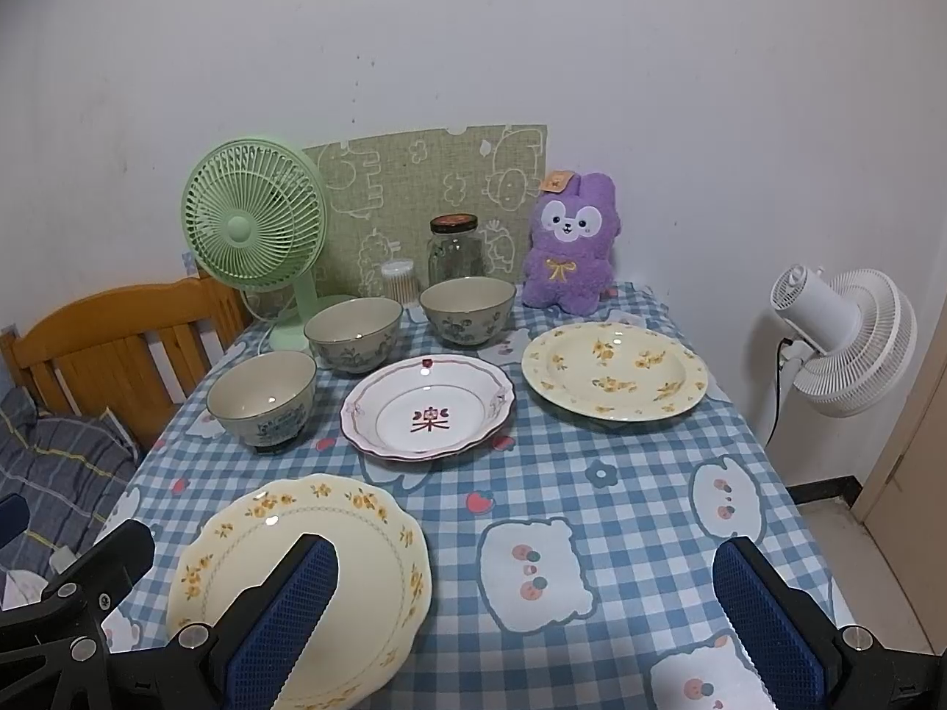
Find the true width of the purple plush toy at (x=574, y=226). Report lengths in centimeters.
11.9 cm.

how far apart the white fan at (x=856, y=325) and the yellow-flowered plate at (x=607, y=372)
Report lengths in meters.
0.492 m.

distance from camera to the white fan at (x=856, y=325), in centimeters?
61.7 cm.

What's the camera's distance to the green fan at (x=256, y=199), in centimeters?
42.5 cm.

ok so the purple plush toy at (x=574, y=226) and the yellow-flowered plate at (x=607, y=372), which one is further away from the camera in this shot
The purple plush toy.

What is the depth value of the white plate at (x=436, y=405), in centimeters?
48.2 cm.

